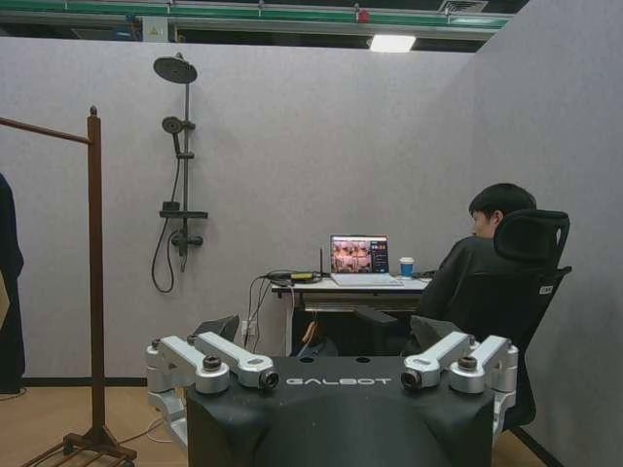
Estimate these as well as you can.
**Roughly how far is the spot at (x=25, y=111) from the spot at (x=82, y=250) in the actual scene? (Unit: m) Answer in JSON.**
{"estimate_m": 0.86}

**So how far away from us is the spot at (x=542, y=409) in this picture? (Unit: m) Answer in JSON.**
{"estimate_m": 1.36}

**Need depth of the spot at (x=435, y=94) from the camera. (Unit: m) Answer in JSON.**
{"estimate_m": 1.98}

**how far away is the spot at (x=81, y=68) from the camera in this shot
(Unit: m) Answer in JSON.**
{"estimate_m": 1.90}

**Estimate depth: the spot at (x=25, y=111). (Unit: m) Answer in JSON.**
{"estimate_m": 1.89}

**camera to the spot at (x=121, y=172) distance pls
(Unit: m) Answer in JSON.**
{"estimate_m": 1.91}

**How far is it from the spot at (x=121, y=172) over to the spot at (x=435, y=94)? (Unit: m) Answer in JSON.**
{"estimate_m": 1.89}

